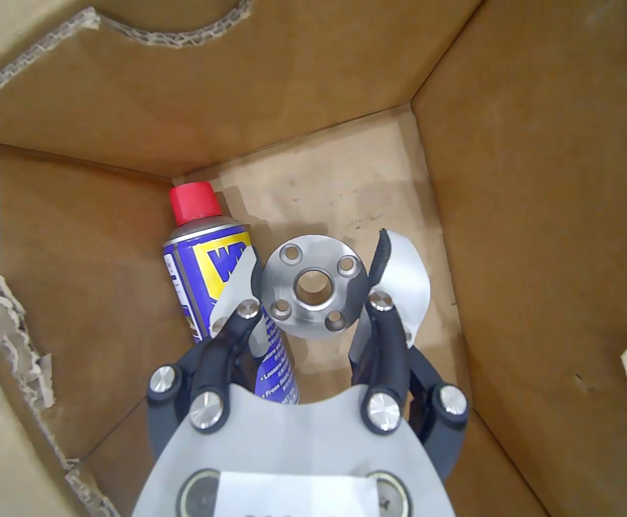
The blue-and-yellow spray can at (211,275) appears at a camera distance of 15 cm.
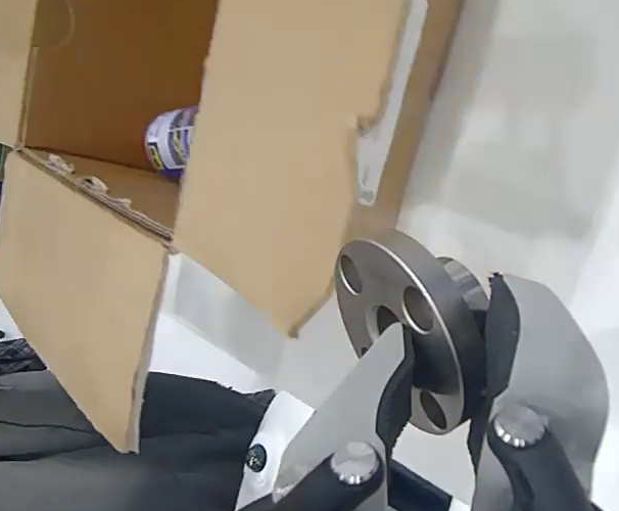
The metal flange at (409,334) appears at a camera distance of 12 cm.
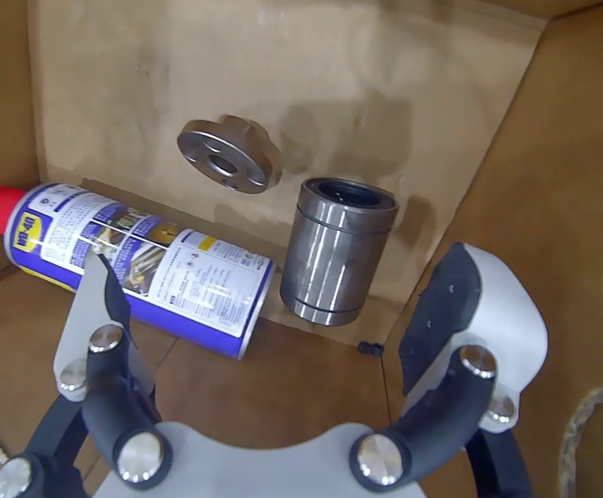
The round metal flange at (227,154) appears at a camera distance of 16 cm.
